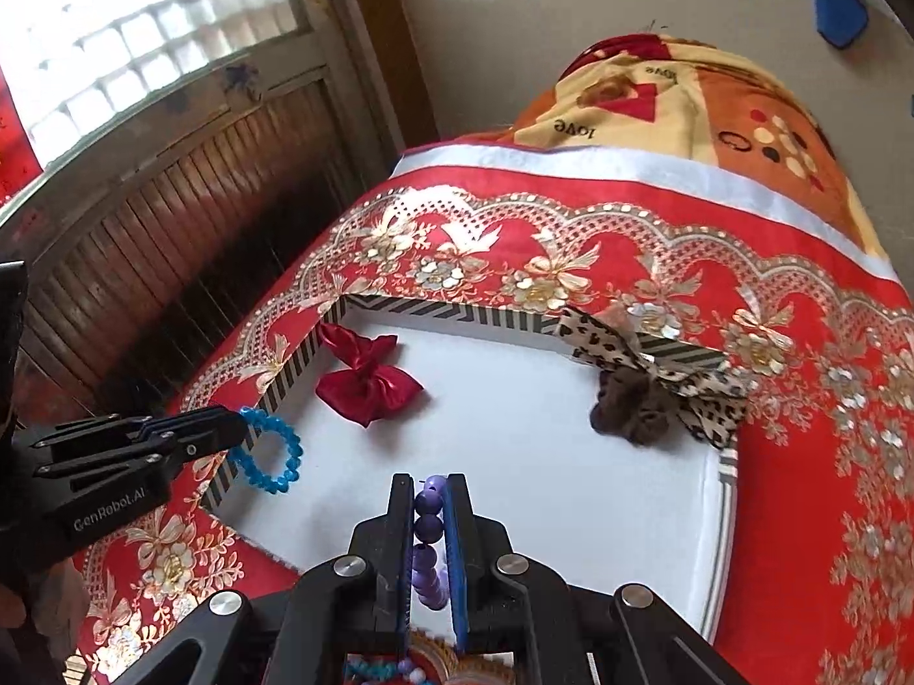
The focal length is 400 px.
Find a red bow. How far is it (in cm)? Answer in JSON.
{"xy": [370, 391], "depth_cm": 29.5}
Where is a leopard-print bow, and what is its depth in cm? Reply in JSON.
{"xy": [710, 404], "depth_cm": 20.3}
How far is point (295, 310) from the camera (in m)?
0.427
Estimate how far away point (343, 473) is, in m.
0.282
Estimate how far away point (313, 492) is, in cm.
27.7
